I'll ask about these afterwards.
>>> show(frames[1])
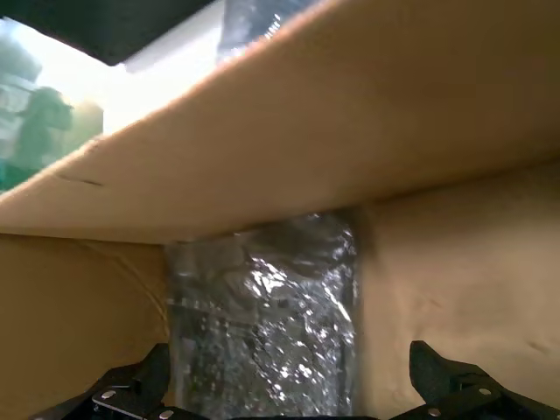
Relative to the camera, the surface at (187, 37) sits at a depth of 38 cm.
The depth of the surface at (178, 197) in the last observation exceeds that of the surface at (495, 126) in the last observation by 5 cm.
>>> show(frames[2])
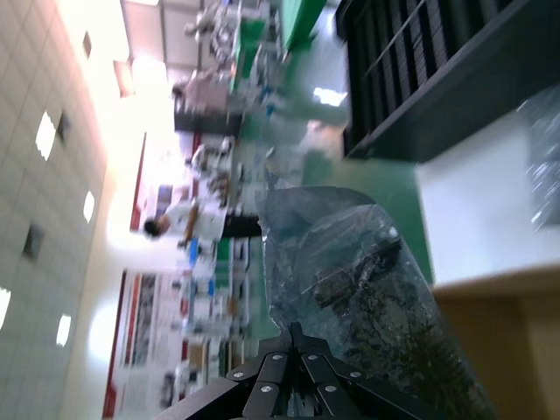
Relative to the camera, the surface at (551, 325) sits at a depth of 40 cm.
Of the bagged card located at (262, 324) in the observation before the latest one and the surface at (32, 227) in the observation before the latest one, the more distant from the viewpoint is the bagged card located at (262, 324) in the observation before the latest one.
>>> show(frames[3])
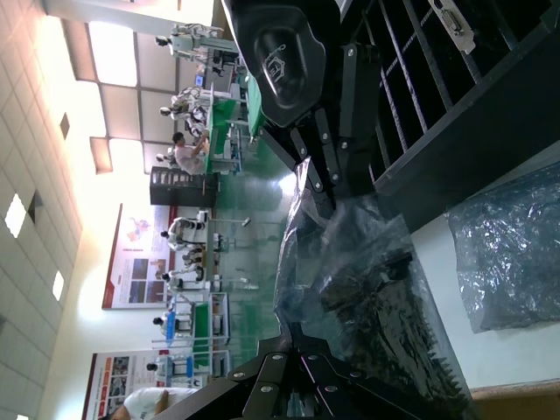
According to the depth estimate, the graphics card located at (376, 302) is 19 cm from the camera.
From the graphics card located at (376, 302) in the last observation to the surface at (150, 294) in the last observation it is 791 cm.
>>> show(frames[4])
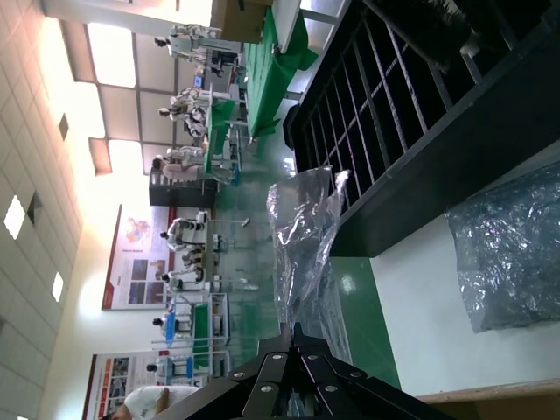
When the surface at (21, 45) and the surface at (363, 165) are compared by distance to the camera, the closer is the surface at (363, 165).
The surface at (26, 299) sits 545 cm from the camera.
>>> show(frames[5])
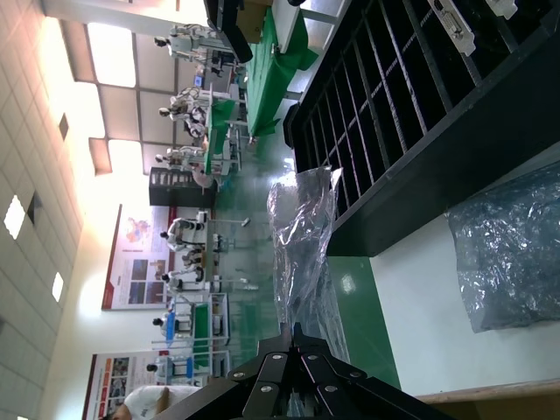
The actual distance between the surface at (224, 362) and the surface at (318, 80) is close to 670 cm.
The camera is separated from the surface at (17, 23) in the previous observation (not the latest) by 486 cm.
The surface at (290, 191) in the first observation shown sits 19 cm from the camera.
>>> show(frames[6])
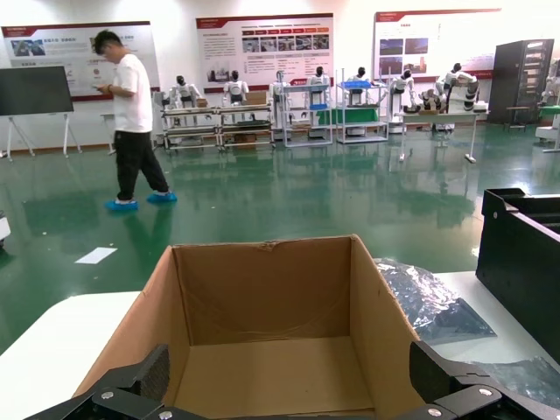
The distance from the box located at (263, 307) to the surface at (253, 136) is 651 cm.
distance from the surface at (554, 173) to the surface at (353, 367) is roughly 473 cm
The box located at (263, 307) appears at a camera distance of 47 cm.
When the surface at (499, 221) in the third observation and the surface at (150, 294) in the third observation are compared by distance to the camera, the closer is the surface at (499, 221) in the third observation.
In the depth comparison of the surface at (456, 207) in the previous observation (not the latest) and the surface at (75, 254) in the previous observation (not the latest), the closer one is the surface at (456, 207) in the previous observation (not the latest).
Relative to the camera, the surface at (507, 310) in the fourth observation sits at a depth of 39 cm.
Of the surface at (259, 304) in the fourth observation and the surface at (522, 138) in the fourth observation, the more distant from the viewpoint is the surface at (259, 304) in the fourth observation.
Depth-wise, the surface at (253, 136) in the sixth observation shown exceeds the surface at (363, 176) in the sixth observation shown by 245 cm.
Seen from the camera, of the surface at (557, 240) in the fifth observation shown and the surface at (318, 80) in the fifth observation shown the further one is the surface at (318, 80) in the fifth observation shown.
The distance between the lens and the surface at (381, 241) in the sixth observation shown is 259 cm.
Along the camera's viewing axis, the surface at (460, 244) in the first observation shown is 19 cm out.
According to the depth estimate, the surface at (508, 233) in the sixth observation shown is 51 cm from the camera.
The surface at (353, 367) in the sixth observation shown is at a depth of 43 cm.
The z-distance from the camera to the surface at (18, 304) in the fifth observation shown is 521 cm.
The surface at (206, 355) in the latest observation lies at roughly 46 cm from the camera.
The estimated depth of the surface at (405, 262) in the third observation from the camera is 20 cm.
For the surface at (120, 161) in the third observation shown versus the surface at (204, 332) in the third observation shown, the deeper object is the surface at (120, 161) in the third observation shown.
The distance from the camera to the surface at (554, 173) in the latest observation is 394 cm.
